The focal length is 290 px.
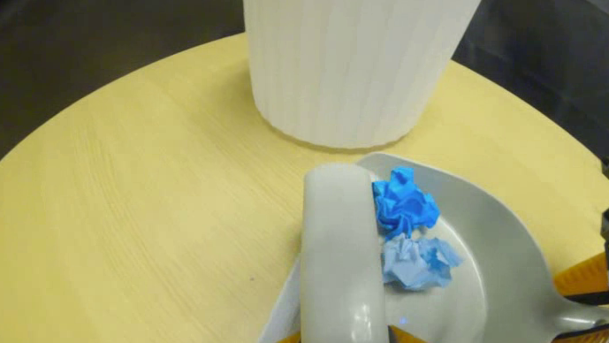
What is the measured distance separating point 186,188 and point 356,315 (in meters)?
0.179

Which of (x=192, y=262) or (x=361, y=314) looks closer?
(x=361, y=314)

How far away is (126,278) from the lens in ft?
0.558

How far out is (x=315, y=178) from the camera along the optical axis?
5.87 inches

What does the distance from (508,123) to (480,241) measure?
9.39 inches

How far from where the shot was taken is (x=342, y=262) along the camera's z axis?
0.386 ft

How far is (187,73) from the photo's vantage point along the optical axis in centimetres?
34.4

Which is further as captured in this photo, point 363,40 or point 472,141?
point 472,141

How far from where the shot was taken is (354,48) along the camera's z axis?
0.548ft

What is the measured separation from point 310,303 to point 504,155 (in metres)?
0.286

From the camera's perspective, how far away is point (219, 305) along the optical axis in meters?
0.163

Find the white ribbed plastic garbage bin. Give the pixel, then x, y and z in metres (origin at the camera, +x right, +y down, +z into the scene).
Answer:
[353,26], at (0.026, -0.102, 0.151)

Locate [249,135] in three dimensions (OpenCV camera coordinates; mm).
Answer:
(-53, -40, 270)

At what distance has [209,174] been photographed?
0.234 meters

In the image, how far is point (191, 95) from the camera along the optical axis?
1.018 feet

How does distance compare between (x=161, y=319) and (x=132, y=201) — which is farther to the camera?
(x=132, y=201)

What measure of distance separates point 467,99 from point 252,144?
290 millimetres

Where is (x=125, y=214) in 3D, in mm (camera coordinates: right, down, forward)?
(-155, 35, 205)
